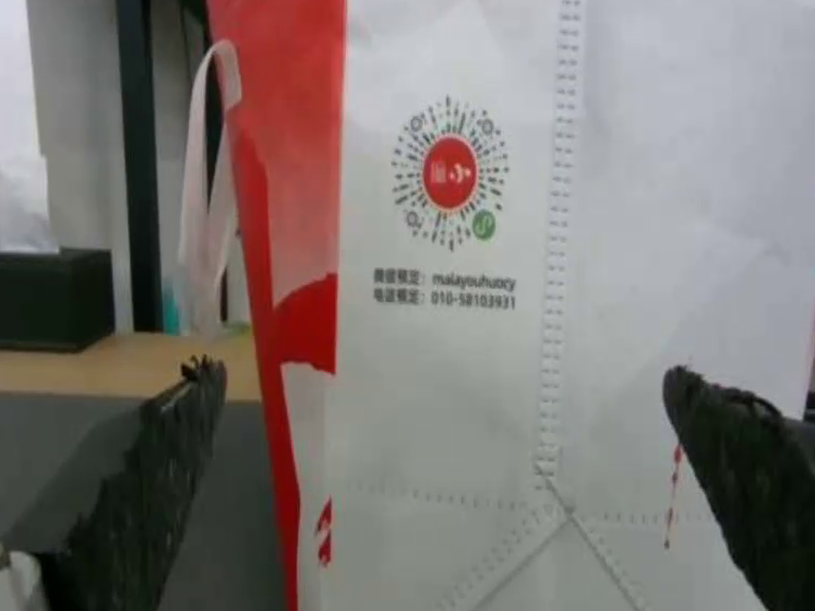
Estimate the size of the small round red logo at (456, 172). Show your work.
Actual size ≈ 2.1 cm
Edge pixels: (422, 172), (477, 172)
Size in the image = 477 - 422 = 55 px
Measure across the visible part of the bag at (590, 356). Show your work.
Actual size ≈ 23.1 cm
Edge pixels: (258, 356), (811, 356)
Size in the image = 811 - 258 = 553 px
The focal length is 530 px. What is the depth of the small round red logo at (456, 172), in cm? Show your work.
Depth = focal length × actual size / size in the image = 530 × 2.1 / 55 = 20.2 cm
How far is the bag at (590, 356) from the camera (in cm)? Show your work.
Depth = focal length × actual size / size in the image = 530 × 23.1 / 553 = 22.1 cm
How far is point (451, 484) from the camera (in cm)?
21.7
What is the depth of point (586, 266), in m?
0.205
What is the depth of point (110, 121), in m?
0.949
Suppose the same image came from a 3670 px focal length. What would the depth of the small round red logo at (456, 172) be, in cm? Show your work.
Depth = focal length × actual size / size in the image = 3670 × 2.1 / 55 = 140.1 cm
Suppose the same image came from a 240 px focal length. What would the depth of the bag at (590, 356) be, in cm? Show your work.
Depth = focal length × actual size / size in the image = 240 × 23.1 / 553 = 10.0 cm
